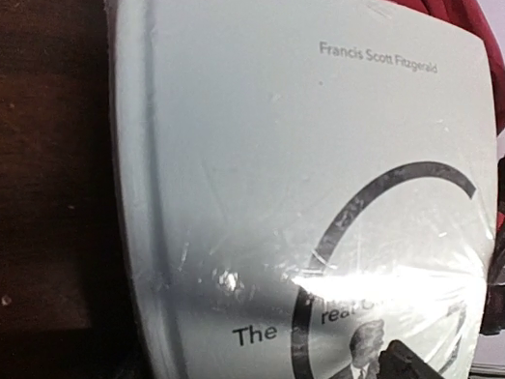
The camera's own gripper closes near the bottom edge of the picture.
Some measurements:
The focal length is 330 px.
Q: Homework: given the wrist camera view, must the robot's hand move up or down to point directly at the cover located at (304, 173)?
A: up
Q: sideways move needed to align with the cover located at (304, 173) in centimeters?
A: right by 0.9
Q: Distance from the jaw tips to the cover located at (304, 173) along the approach axis in centimeters?
A: 1.4
